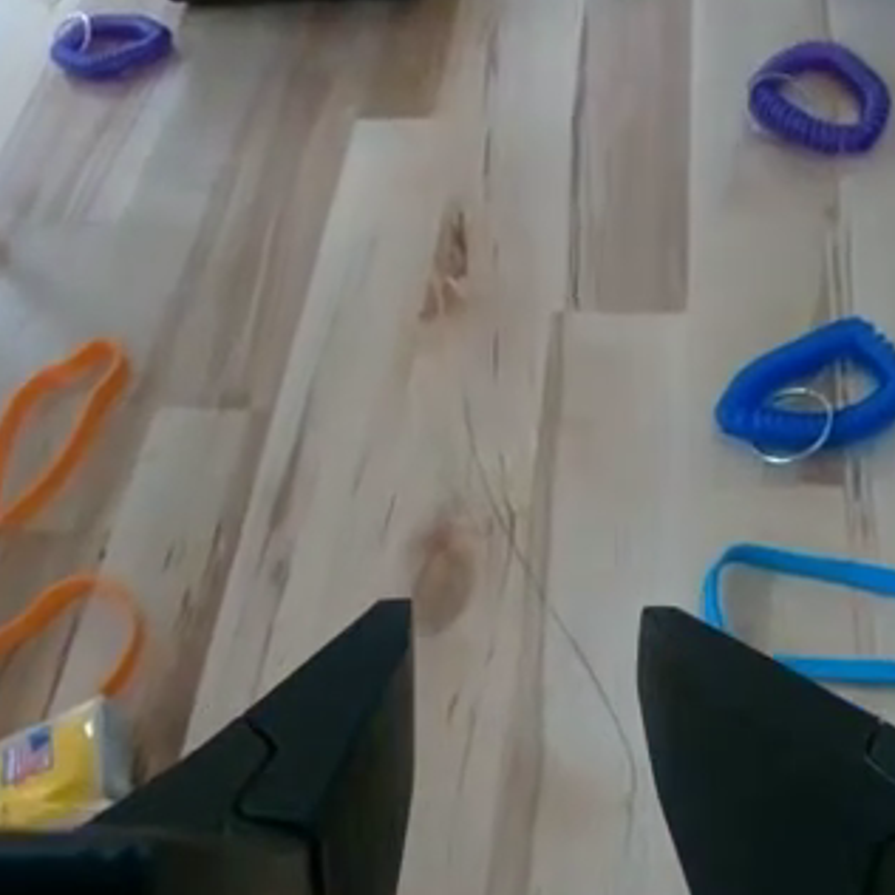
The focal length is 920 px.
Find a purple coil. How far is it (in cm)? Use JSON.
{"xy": [819, 55], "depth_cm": 34.0}
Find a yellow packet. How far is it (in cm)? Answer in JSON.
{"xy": [41, 783], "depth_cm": 23.1}
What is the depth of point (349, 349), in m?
0.314
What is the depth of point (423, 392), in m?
0.300
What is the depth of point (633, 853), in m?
0.220
